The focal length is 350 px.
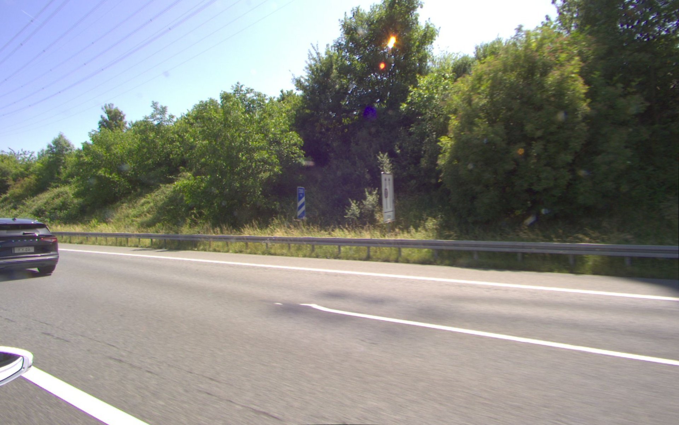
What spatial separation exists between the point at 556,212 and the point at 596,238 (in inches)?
64.1

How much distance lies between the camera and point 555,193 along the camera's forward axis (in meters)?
13.2

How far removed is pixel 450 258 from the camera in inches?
480

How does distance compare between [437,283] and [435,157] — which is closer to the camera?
[437,283]

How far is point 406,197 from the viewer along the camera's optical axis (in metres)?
19.2

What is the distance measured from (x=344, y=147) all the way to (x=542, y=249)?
55.9ft

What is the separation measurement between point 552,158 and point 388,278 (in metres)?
8.96

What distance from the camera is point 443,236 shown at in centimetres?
1326

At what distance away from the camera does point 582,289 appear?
751cm

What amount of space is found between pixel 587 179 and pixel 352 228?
9984mm

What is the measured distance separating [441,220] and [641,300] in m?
9.71

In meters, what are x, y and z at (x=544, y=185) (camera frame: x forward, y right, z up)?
(13.03, 7.66, 1.22)

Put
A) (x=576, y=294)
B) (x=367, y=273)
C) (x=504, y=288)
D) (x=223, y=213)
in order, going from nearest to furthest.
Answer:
(x=576, y=294)
(x=504, y=288)
(x=367, y=273)
(x=223, y=213)

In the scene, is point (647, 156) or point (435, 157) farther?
point (435, 157)

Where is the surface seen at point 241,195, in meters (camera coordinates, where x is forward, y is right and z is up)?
(21.59, -6.12, 1.42)

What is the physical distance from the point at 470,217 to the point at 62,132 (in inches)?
2315

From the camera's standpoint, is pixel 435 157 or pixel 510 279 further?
pixel 435 157

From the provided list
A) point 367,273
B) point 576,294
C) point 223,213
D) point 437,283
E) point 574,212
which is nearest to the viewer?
point 576,294

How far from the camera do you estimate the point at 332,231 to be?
58.0 feet

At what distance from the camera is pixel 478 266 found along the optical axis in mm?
11173

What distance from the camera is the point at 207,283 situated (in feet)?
27.6

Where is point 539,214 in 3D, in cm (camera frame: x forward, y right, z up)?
(1465, 840, 19)

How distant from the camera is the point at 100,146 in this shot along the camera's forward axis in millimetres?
32306
